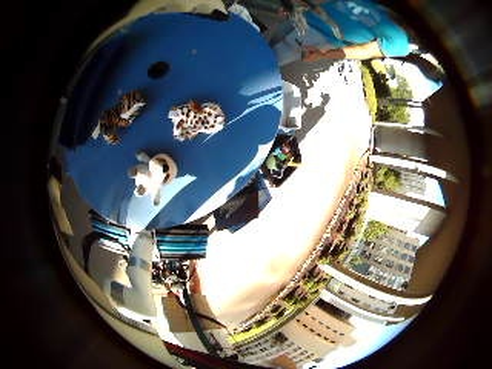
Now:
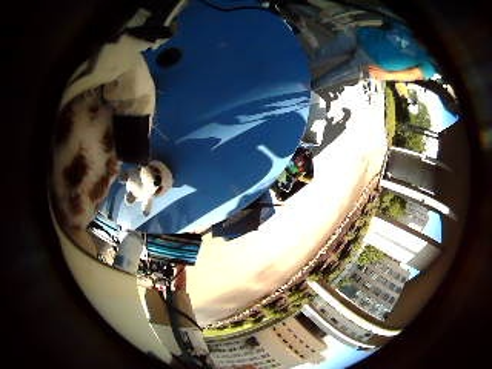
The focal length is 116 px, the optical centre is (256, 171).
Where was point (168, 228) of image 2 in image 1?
[176, 218]
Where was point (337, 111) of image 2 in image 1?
[315, 98]
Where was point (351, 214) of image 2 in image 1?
[348, 192]
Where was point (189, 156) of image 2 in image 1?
[188, 148]
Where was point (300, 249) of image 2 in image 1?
[305, 235]
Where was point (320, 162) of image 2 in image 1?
[306, 146]
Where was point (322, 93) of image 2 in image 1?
[297, 83]
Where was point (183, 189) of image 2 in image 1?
[186, 178]
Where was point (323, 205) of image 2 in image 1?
[318, 187]
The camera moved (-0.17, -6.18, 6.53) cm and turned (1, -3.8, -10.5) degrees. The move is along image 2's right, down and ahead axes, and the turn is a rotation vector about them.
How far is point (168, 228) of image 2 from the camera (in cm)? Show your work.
In image 1: (176, 218)
Lens distortion: too large to triangulate
Depth by eye ≈ 29.2 cm
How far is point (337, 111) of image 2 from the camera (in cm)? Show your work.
In image 1: (315, 98)
Lens distortion: too large to triangulate
Depth by eye ≈ 159.6 cm
